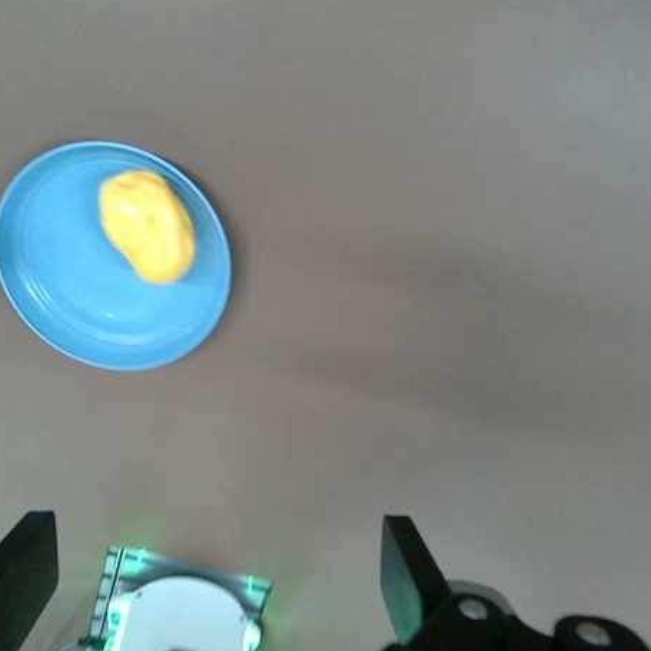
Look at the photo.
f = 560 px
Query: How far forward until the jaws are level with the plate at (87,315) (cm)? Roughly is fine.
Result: Approximately 34 centimetres.
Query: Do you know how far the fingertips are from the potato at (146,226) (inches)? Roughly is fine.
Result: Approximately 12 inches.
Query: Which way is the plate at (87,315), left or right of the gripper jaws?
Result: Left.
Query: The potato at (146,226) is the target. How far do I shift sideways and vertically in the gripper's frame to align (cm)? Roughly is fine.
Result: 7 centimetres left / 10 centimetres up.
